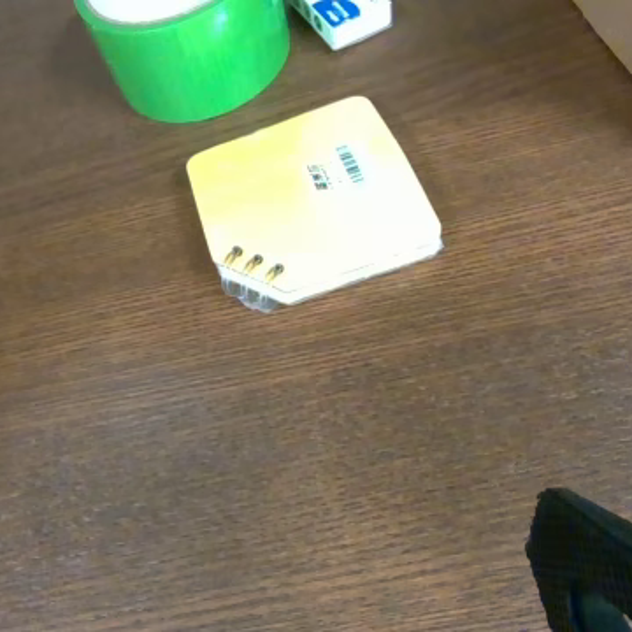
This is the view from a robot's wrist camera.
Is the tape roll at (195, 51) to the gripper's left or to its right? Answer: left
Still short of the tape roll at (195, 51) after the jaws advance 8 cm straight ahead? (yes/no) Answer: yes
